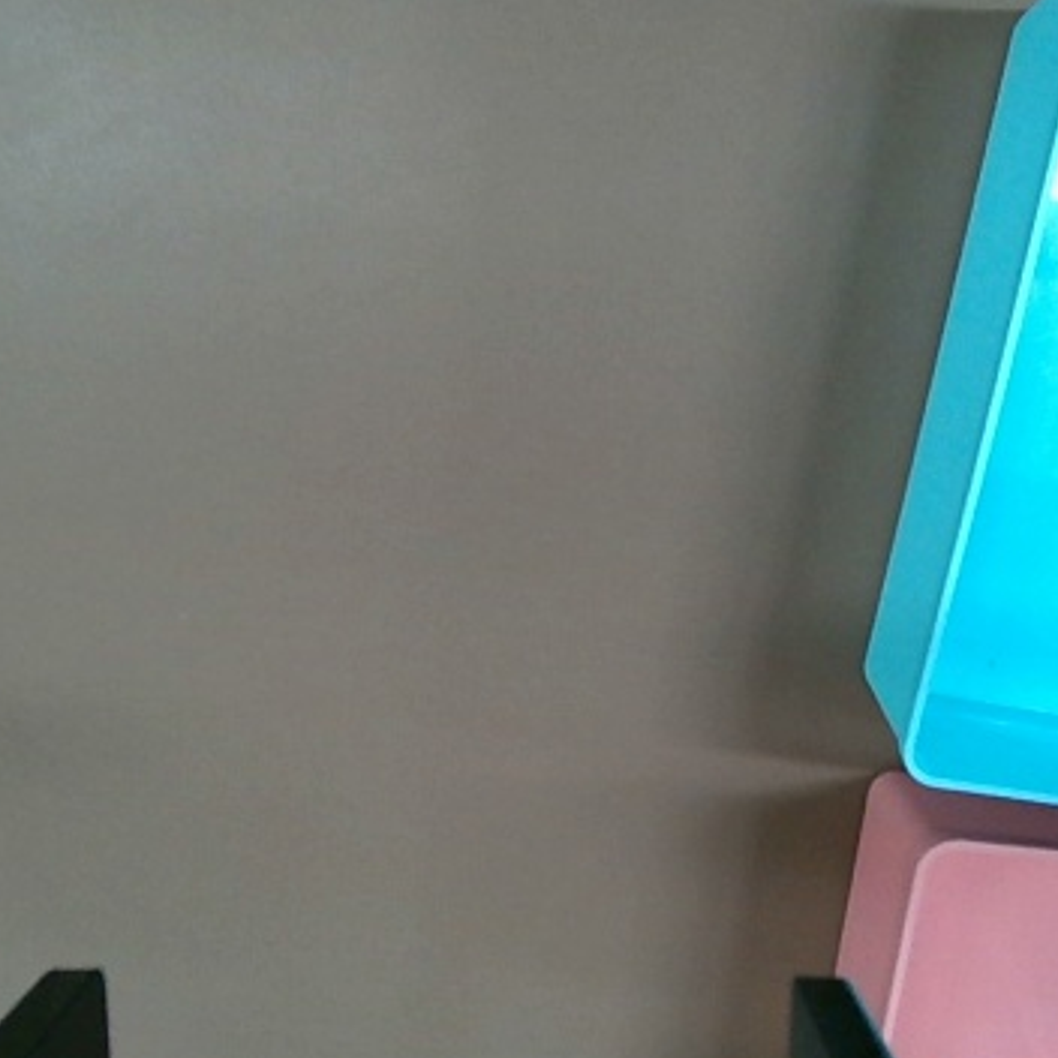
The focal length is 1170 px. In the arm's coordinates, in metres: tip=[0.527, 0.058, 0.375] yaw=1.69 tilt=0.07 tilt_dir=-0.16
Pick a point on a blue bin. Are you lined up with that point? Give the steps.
Blue bin: pixel (966, 455)
Going straight down, the gripper lands at: (521, 554)
Offset right in the picture ≈ 0.172 m
Offset up in the picture ≈ 0.052 m
Picture right, in the arm's axes = (cos(yaw), sin(yaw)) = (cos(1.69), sin(1.69)) = (-0.119, 0.993)
Picture up, in the arm's axes = (-sin(yaw), cos(yaw)) = (-0.993, -0.119)
Move = offset right × picture right + offset up × picture up = 0.172 × (-0.119, 0.993) + 0.052 × (-0.993, -0.119) = (-0.072, 0.165) m
New position = tip + move = (0.527, 0.058) + (-0.072, 0.165) = (0.455, 0.223) m
Length of the move = √((-0.072)² + 0.165²) = 0.180 m
Lined up (within 0.02 m)? 0.180 ≥ 0.02, so no
